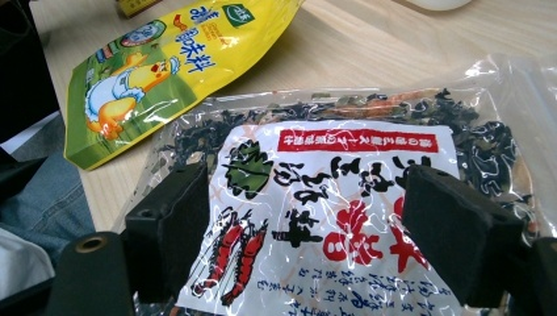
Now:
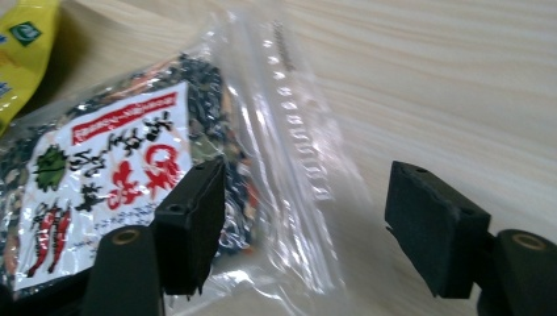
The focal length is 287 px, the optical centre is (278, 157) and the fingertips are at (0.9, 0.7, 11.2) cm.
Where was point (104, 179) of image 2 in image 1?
[323, 213]
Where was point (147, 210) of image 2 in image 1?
[389, 284]
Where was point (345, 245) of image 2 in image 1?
out of view
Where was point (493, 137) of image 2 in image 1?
out of view
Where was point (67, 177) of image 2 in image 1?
[270, 188]
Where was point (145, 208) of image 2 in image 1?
[385, 281]
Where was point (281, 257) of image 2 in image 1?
out of view
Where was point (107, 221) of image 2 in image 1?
[320, 273]
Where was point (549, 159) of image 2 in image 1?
out of view
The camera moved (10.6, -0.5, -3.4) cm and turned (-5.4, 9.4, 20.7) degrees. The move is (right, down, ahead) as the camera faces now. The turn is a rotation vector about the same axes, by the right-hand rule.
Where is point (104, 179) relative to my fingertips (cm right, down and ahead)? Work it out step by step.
Match in image 1: (323, 213)
Lens distortion: small
Corrected for the turn = (323, 213) rotated by (5.4, -9.4, -20.7) degrees = (288, 175)
Disparity in x = 288 - 104 = 184 px
Pixels from centre = 288 - 278 = 10 px
Depth = (focal length * move right - pixels from centre * move ahead) / disparity = (287 * 10.6 - 10 * (-3.4)) / 184 = (3042.2 - (-34)) / 184 = 3076.2 / 184 = 16.7 cm
Right of the camera = (x - centre x) * depth / focal length = (104 - 278) * 16.7 / 287 = -10.1 cm
Down from the camera = (y - centre y) * depth / focal length = (179 - 157) * 16.7 / 287 = 1.3 cm
From the fingertips = (right, down, depth) - fingertips = (-10.1, 1.3, 16.7) - (0.9, 0.7, 11.2) = (-11.0, 0.6, 5.5) cm
Would the fingertips close on that exact spot? no
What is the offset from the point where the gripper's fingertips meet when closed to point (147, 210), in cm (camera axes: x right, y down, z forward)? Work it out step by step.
Match in image 1: (389, 284)
Lens distortion: small
Corrected for the turn = (389, 284) rotated by (5.4, -9.4, -20.7) degrees = (365, 212)
Disparity in x = 365 - 147 = 218 px
Pixels from centre = 365 - 278 = 87 px
Depth = (focal length * move right - pixels from centre * move ahead) / disparity = (287 * 10.6 - 87 * (-3.4)) / 218 = (3042.2 - (-295.8)) / 218 = 3338 / 218 = 15.3 cm
Right of the camera = (x - centre x) * depth / focal length = (147 - 278) * 15.3 / 287 = -7.0 cm
Down from the camera = (y - centre y) * depth / focal length = (210 - 157) * 15.3 / 287 = 2.8 cm
From the fingertips = (right, down, depth) - fingertips = (-7.0, 2.8, 15.3) - (0.9, 0.7, 11.2) = (-7.9, 2.1, 4.1) cm
Would the fingertips close on that exact spot? no
